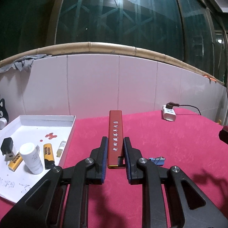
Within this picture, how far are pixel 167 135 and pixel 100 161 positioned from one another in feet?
0.96

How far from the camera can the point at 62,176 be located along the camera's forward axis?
6.0 cm

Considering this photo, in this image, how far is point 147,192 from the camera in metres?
0.05

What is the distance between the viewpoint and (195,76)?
1.818 ft

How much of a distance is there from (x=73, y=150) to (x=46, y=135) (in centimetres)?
11.8

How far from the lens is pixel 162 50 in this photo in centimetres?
65.5

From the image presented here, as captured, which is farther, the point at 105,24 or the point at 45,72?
the point at 105,24

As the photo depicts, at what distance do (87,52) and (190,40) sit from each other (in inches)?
32.01

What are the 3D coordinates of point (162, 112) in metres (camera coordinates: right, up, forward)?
(0.226, 0.008, 0.468)

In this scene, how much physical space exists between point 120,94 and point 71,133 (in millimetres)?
247

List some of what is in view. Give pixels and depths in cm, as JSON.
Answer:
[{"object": "red box", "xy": [115, 136], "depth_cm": 11.4}]

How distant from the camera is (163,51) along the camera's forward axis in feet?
2.16

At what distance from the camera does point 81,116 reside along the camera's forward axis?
1.329 feet

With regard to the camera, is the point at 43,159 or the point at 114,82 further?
the point at 114,82

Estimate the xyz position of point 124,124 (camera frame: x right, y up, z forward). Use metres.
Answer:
(0.035, -0.035, 0.375)

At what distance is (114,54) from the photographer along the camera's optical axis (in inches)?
15.94

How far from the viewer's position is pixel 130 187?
0.15 meters

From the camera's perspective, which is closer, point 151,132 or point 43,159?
point 43,159
